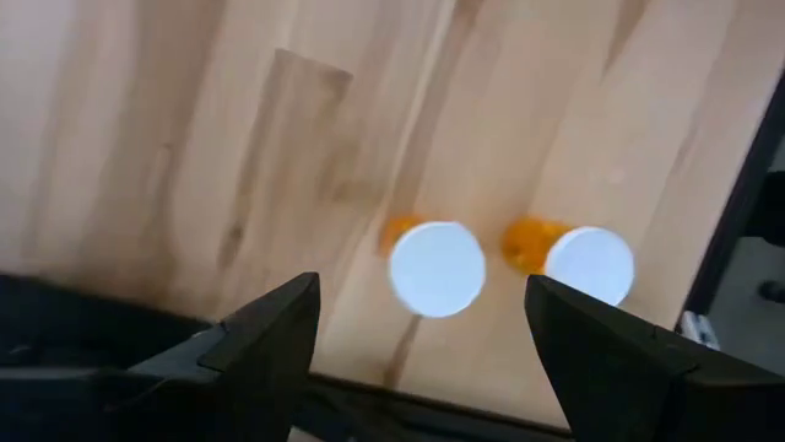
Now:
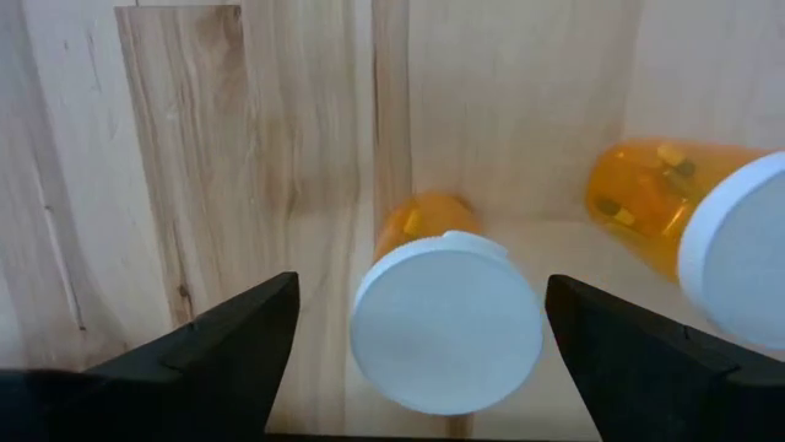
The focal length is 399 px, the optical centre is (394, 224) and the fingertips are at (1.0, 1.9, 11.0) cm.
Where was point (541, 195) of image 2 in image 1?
[480, 236]
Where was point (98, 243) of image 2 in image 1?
[192, 180]
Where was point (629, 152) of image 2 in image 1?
[530, 225]
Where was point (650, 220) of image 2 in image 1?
[534, 260]
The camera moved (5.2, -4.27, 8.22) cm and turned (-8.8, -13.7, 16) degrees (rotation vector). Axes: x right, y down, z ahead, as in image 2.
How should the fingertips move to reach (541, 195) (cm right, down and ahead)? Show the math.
Same point in image 1: (480, 236)
Lens distortion: small
Without the rotation = (480, 236) rotated by (8.8, 13.7, -16) degrees = (579, 132)
Shift in y = 132 - 195 = -63 px
Pixels from centre = 132 - 224 = -92 px
Depth = (focal length · move down - pixels from centre · move ahead) / shift = (399 · (-4.27) - (-92) · 8.22) / (-63) = (-1703.73 - (-756.24)) / (-63) = -947.49 / (-63) = 15.0 cm
Right of the camera = (x - centre x) · depth / focal length = (541 - 394) · 15.0 / 399 = 5.5 cm
Down from the camera = (y - centre y) · depth / focal length = (195 - 224) · 15.0 / 399 = -1.1 cm
Offset = (right, down, depth) - fingertips = (5.5, -1.1, 15.0) - (1.0, 1.9, 11.0) = (4.5, -3.0, 4.0) cm
Between the fingers? no
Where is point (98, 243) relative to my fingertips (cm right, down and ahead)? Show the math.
Same point in image 1: (192, 180)
Lens distortion: small
Without the rotation = (192, 180) rotated by (8.8, 13.7, -16) degrees = (285, 165)
Shift in x = 285 - 98 = 187 px
Pixels from centre = 285 - 394 = -109 px
Depth = (focal length · move right - pixels from centre · move ahead) / shift = (399 · 5.2 - (-109) · 8.22) / 187 = (2074.8 - (-895.98)) / 187 = 2970.78 / 187 = 15.9 cm
Right of the camera ≈ -12.0 cm
Down from the camera ≈ 0.8 cm
Offset = (right, down, depth) - fingertips = (-12.0, 0.8, 15.9) - (1.0, 1.9, 11.0) = (-13.0, -1.1, 4.9) cm
Between the fingers? no
